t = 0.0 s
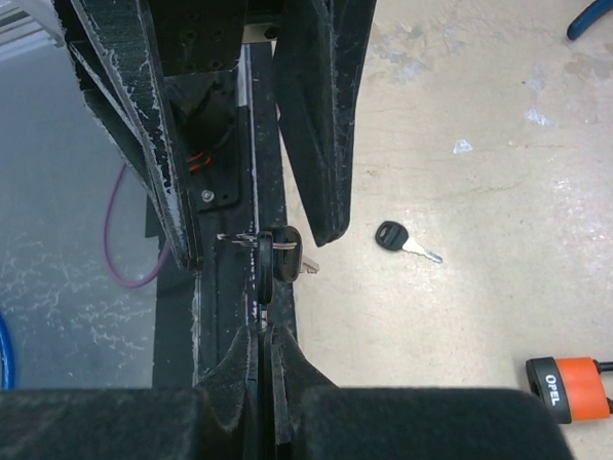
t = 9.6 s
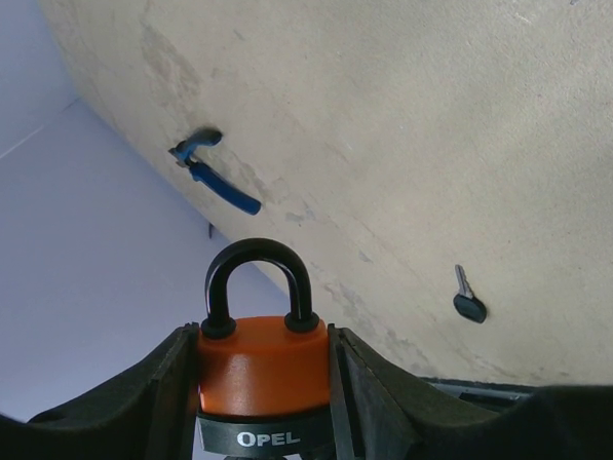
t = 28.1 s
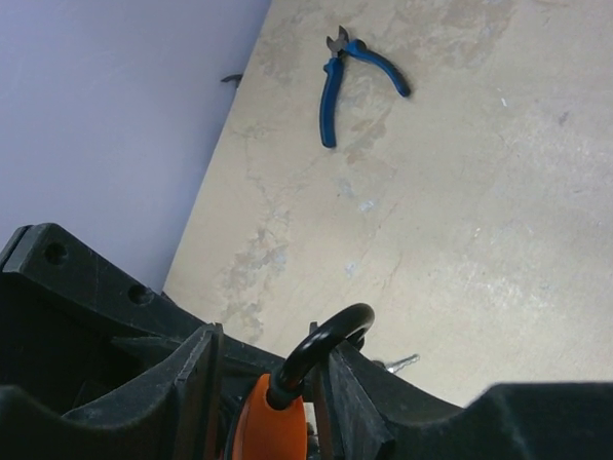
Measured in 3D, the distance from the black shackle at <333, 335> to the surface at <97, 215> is 0.629 m.
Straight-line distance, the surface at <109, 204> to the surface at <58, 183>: 0.081 m.
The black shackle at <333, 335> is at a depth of 0.117 m.
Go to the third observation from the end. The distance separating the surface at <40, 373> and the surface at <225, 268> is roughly 0.236 m.
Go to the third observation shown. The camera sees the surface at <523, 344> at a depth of 0.358 m.
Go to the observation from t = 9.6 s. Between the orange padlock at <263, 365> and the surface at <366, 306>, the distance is 0.416 m.
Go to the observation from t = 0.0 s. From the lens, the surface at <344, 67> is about 0.127 m away.
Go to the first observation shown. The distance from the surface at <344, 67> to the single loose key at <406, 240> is 0.304 m.
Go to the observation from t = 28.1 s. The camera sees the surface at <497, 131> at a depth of 0.410 m.
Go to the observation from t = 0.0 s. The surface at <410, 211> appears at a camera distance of 0.429 m.
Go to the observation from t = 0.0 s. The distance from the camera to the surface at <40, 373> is 0.458 m.
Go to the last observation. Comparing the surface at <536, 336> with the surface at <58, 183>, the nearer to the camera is the surface at <536, 336>.
